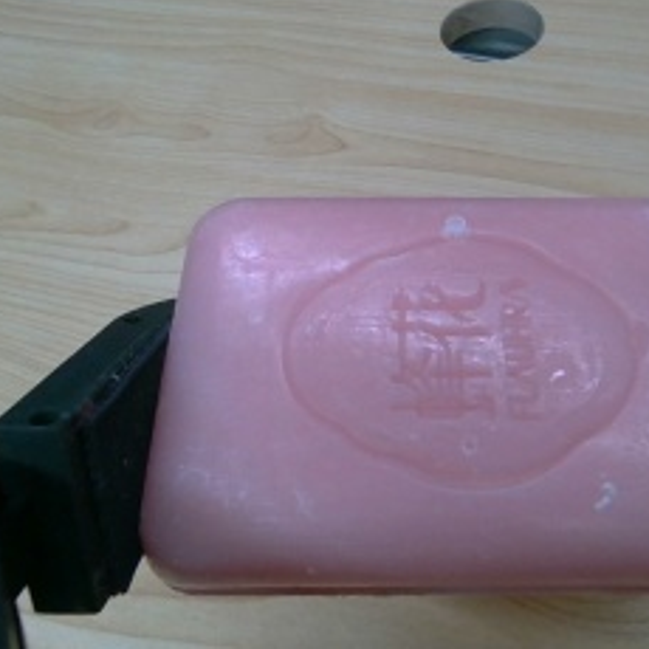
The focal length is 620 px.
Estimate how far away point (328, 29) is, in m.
0.312
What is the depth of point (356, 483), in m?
0.068
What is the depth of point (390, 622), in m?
0.171
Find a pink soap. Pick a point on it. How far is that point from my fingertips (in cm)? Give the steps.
Where the fingertips would meet: at (445, 345), depth ≈ 11.2 cm
Pink soap: at (464, 396), depth ≈ 7.1 cm
Forward = object depth − fingertip depth = 7.1 − 11.2 = -4.1 cm
Right of the fingertips ≈ -0.1 cm
Down from the fingertips ≈ 0.4 cm
Straight-line distance = √(forward² + right² + down²) = √((-4.1)² + (-0.1)² + 0.4²) = 4.1 cm
